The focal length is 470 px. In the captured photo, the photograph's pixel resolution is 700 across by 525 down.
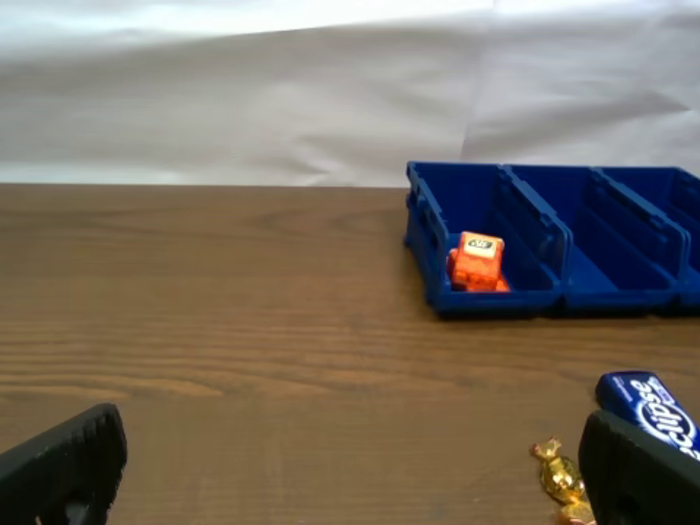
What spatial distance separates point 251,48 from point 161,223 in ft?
0.711

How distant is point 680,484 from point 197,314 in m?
0.362

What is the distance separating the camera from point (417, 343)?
1.214 ft

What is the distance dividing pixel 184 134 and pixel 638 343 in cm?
51.9

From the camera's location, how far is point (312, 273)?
1.462 feet

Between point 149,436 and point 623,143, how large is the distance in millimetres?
637

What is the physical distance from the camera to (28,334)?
0.354m

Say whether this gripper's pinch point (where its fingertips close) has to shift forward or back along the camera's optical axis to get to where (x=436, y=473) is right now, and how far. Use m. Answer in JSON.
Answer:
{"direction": "forward", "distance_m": 0.179}

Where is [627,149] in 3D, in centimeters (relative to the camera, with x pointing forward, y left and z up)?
(62.1, -36.4, 14.8)

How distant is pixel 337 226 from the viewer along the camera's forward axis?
52.6 centimetres

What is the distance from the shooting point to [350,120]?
57.0cm

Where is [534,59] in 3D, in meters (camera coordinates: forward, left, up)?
(0.544, -0.212, 0.234)

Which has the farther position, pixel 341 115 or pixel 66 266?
pixel 341 115

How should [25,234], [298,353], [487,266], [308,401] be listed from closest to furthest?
[308,401], [298,353], [487,266], [25,234]

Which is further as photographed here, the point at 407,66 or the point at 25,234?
the point at 407,66

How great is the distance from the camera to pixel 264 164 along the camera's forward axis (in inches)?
23.38

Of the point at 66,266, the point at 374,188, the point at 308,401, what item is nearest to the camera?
the point at 308,401

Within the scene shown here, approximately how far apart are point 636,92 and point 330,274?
1.474 ft

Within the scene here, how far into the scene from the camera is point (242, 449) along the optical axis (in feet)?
0.923

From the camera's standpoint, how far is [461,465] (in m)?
0.280

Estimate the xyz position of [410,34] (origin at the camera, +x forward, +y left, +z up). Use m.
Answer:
(0.519, -0.066, 0.251)

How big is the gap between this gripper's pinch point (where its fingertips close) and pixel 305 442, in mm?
207

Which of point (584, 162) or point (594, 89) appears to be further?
point (584, 162)

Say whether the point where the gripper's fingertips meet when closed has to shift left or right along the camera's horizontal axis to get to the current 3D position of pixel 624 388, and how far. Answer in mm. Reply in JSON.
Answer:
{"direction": "right", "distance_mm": 179}

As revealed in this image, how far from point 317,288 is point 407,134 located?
0.854ft

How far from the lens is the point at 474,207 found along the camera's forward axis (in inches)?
19.67

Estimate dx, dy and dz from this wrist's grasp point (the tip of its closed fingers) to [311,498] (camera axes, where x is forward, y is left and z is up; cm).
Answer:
(16.1, 2.0, -9.3)
